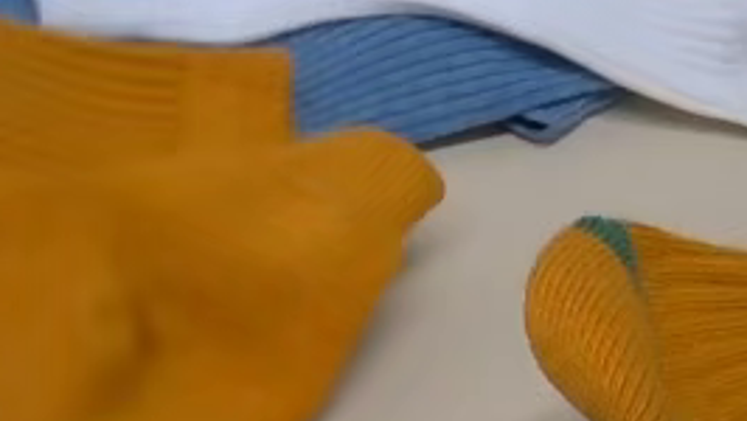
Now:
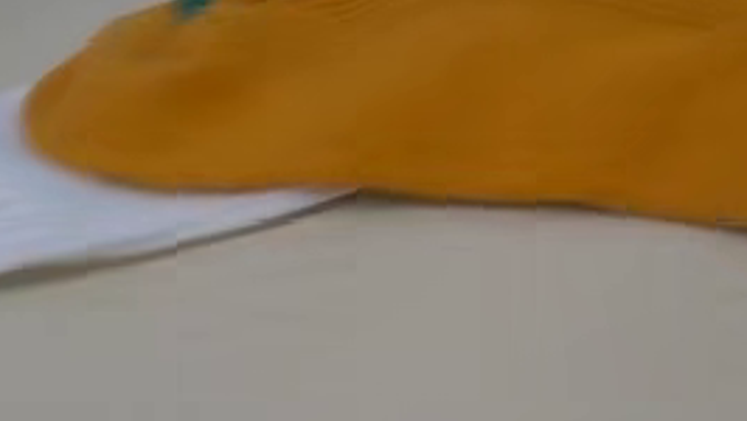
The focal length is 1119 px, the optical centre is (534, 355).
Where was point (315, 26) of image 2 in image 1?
out of view
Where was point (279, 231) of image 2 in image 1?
out of view
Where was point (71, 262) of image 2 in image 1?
out of view
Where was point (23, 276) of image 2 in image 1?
out of view
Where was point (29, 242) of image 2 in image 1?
out of view
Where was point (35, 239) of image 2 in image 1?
out of view
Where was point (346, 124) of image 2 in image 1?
out of view
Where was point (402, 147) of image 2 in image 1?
out of view
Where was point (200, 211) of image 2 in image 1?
out of view
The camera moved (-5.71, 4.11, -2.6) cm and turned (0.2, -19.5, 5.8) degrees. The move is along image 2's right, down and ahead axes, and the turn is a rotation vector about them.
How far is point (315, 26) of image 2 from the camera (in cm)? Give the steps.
Same point in image 1: out of view, so can't triangulate
Estimated depth ≈ 24.6 cm
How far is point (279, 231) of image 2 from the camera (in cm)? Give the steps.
Same point in image 1: out of view, so can't triangulate
Estimated depth ≈ 21.1 cm
